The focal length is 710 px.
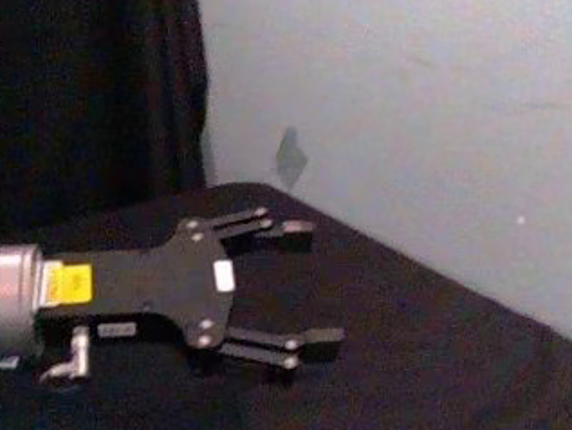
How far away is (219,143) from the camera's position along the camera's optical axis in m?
0.983

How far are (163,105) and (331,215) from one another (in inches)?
12.35

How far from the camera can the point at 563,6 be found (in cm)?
48.4

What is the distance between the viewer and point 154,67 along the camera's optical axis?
93.0cm

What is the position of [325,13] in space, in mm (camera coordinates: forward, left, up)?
(709, -38, 196)

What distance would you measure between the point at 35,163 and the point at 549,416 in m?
0.716

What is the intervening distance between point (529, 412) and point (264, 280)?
267mm

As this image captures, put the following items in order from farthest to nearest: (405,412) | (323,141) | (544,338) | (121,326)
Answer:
(323,141) → (544,338) → (405,412) → (121,326)

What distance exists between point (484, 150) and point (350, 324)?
6.83 inches

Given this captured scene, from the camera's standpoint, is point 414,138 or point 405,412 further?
point 414,138

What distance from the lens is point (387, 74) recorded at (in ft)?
2.144

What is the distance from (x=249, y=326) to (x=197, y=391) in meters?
0.096

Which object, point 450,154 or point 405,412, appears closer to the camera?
point 405,412

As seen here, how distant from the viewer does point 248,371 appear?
0.339m

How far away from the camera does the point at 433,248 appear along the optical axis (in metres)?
0.650

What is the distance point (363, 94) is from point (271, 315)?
0.781 feet

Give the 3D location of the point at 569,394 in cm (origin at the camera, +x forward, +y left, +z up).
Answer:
(46.7, -18.6, -11.8)

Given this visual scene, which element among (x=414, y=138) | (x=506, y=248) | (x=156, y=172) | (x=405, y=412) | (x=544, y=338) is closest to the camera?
(x=405, y=412)

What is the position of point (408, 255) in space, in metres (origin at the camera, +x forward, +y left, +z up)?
(0.680, -0.116, -0.039)

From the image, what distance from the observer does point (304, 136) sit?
79.4cm

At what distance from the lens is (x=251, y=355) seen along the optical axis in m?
0.332

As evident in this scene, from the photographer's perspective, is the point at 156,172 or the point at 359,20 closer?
the point at 359,20

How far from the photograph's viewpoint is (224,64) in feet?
2.993
